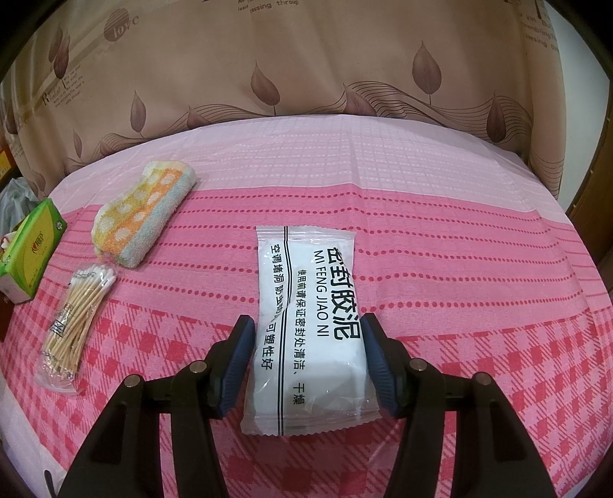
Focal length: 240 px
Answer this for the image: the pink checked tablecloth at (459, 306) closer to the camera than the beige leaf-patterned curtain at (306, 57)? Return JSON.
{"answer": true}
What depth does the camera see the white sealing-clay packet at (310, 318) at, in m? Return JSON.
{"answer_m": 0.105}
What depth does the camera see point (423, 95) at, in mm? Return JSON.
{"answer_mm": 276}
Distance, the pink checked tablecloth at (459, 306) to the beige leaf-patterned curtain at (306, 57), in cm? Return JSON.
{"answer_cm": 34.8}
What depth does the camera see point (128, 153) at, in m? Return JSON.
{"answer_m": 0.346}
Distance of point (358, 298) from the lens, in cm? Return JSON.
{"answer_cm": 13.0}
